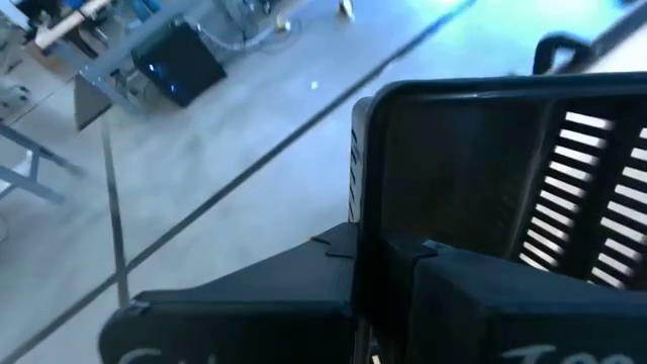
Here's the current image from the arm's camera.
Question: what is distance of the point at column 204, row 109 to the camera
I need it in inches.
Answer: 94.2

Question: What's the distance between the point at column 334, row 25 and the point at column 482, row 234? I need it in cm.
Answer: 248.5

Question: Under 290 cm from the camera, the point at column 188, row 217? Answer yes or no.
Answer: Yes

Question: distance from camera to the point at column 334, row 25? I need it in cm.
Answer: 235.6

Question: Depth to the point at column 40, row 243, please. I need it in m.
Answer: 2.251

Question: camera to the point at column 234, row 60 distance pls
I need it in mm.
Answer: 2629

